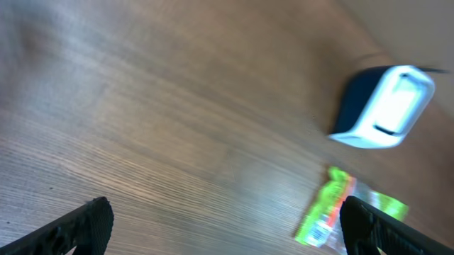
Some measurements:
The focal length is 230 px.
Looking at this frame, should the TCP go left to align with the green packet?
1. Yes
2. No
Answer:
2
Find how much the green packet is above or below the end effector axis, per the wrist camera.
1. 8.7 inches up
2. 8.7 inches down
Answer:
2
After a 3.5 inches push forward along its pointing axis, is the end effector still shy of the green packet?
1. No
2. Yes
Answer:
2
